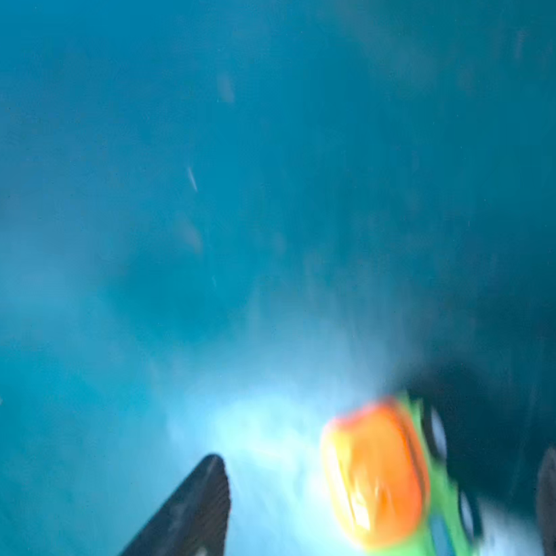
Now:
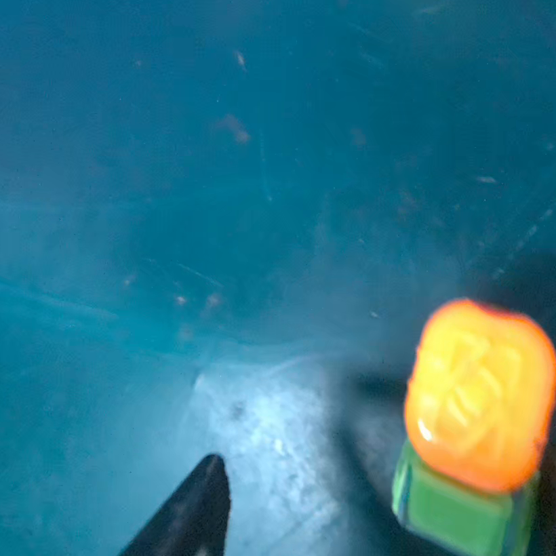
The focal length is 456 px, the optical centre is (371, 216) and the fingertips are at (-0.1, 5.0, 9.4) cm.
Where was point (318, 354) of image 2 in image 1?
[259, 409]
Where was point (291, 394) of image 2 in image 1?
[241, 439]
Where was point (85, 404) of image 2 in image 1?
[88, 455]
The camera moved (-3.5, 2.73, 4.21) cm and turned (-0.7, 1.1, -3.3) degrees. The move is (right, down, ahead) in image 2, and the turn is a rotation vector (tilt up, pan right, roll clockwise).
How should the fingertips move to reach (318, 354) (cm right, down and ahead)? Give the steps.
In image 1: (259, 409)
Lens distortion: small
With the camera's turn undone = (259, 409) rotated by (0.7, -1.1, 3.3) degrees = (239, 396)
Parallax in x = 239 − 318 = -79 px
Pixels from centre = 239 − 371 = -132 px
Depth = (focal length × move right − pixels from centre × move ahead) ÷ parallax = (456 × (-3.5) − (-132) × 4.21) ÷ (-79) = (-1596 − (-555.72)) ÷ (-79) = -1040.28 ÷ (-79) = 13.2 cm
Right of the camera ≈ -1.5 cm
Down from the camera ≈ 3.8 cm
Offset = (right, down, depth) − fingertips = (-1.5, 3.8, 13.2) − (-0.1, 5.0, 9.4) = (-1.4, -1.2, 3.8) cm
Between the fingers? no
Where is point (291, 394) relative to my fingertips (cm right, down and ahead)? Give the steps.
In image 1: (241, 439)
Lens distortion: small
With the camera's turn undone = (241, 439) rotated by (0.7, -1.1, 3.3) degrees = (220, 425)
Parallax in x = 220 − 291 = -71 px
Pixels from centre = 220 − 371 = -151 px
Depth = (focal length × move right − pixels from centre × move ahead) ÷ parallax = (456 × (-3.5) − (-151) × 4.21) ÷ (-71) = (-1596 − (-635.71)) ÷ (-71) = -960.29 ÷ (-71) = 13.5 cm
Right of the camera ≈ -2.4 cm
Down from the camera ≈ 5.0 cm
Offset = (right, down, depth) − fingertips = (-2.4, 5.0, 13.5) − (-0.1, 5.0, 9.4) = (-2.3, 0.0, 4.1) cm
Between the fingers? no
